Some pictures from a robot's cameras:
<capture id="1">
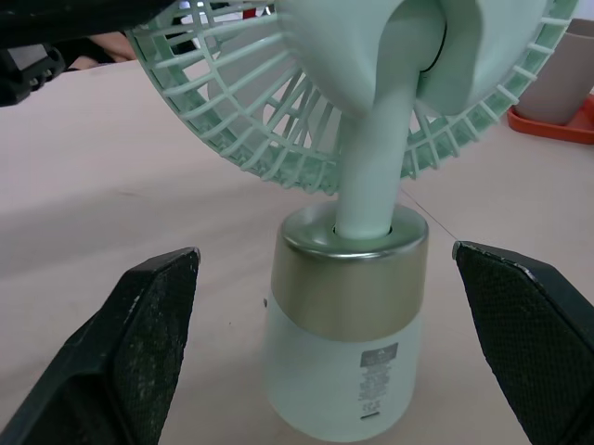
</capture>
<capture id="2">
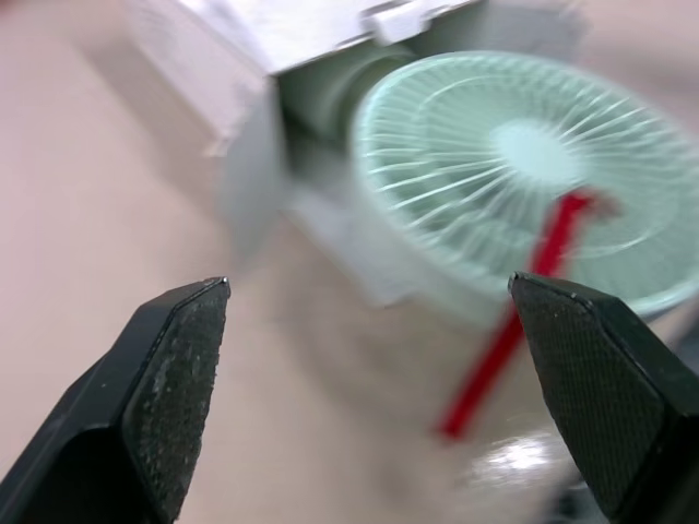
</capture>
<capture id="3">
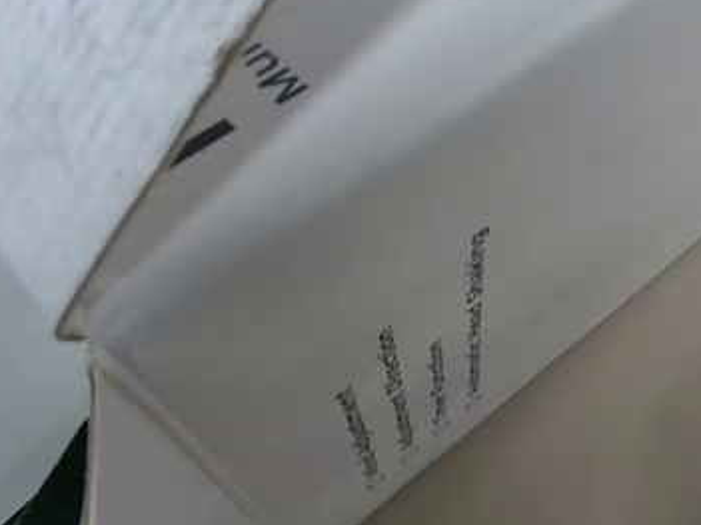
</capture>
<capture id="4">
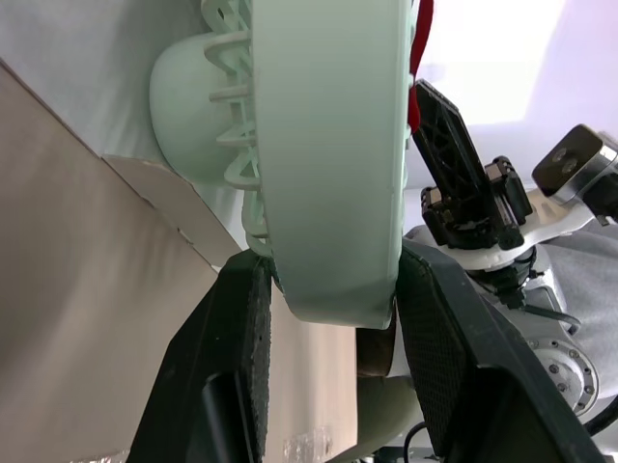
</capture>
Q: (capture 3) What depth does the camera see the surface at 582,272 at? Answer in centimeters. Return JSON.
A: {"result_cm": 11.5}
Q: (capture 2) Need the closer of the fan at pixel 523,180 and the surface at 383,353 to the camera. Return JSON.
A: {"result": "fan at pixel 523,180"}
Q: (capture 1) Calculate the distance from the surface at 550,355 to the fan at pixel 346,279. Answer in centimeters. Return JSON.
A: {"result_cm": 6.4}
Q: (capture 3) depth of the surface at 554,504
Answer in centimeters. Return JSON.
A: {"result_cm": 12.5}
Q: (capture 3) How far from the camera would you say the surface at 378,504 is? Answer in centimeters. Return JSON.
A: {"result_cm": 12.4}
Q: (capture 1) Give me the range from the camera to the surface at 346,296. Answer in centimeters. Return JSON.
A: {"result_cm": 12.3}
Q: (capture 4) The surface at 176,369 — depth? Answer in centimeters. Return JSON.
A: {"result_cm": 6.1}
